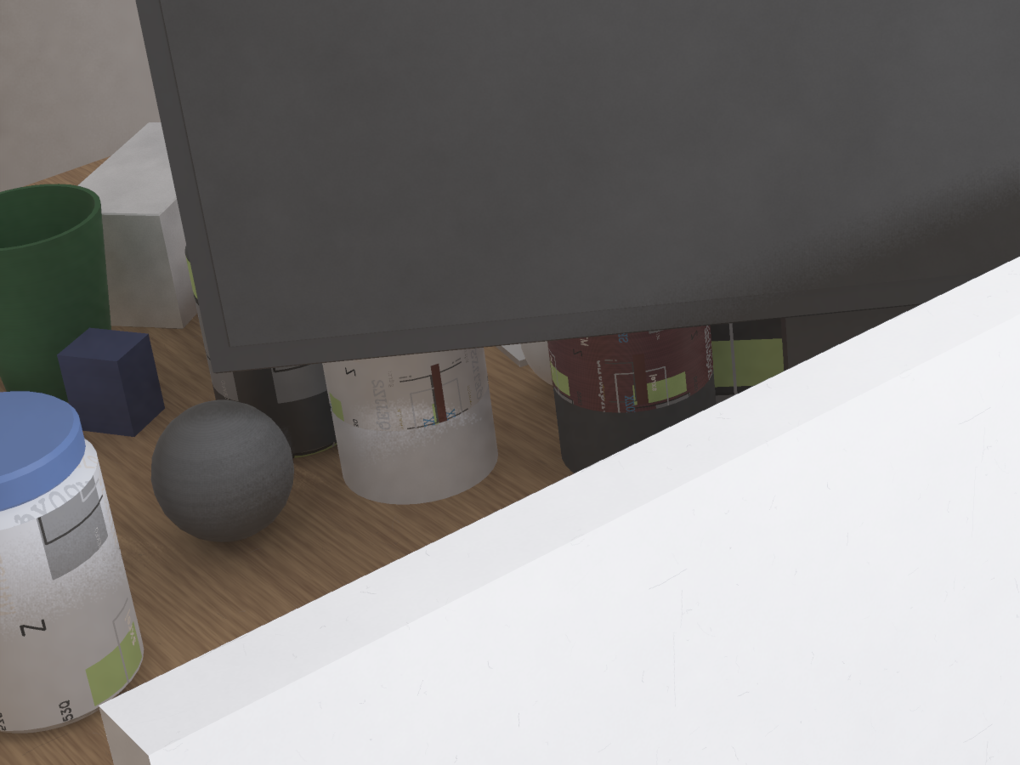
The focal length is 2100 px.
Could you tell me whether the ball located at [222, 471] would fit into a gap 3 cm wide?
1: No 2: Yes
1: No
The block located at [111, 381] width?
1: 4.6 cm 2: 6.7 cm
1: 4.6 cm
